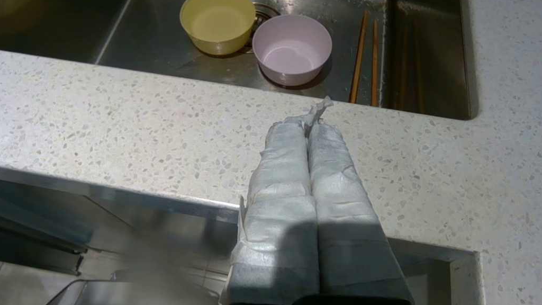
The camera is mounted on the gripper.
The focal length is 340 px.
Query: What depth does the camera see pixel (531, 293) at?
Options: 20.4 cm | 4.4 cm | 9.4 cm | 2.0 cm
Result: 20.4 cm
Query: Work out how far pixel (80, 73) is from the camera's viewpoint.
Options: 28.4 cm | 59.8 cm
Result: 28.4 cm
Query: Which is further into the scene, pixel (87, 276) or pixel (539, 244)?
Options: pixel (87, 276) | pixel (539, 244)
Result: pixel (87, 276)
Query: Depth estimate for pixel (138, 151), please.
Options: 40.1 cm | 15.8 cm | 25.1 cm
Result: 25.1 cm
